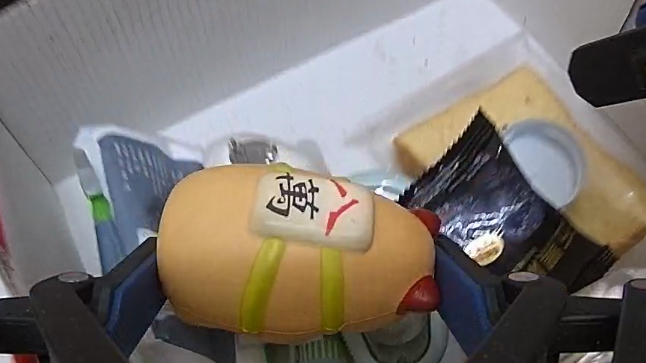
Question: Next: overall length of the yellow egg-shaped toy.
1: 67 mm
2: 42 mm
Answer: 1

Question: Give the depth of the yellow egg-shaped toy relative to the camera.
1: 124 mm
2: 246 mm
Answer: 1

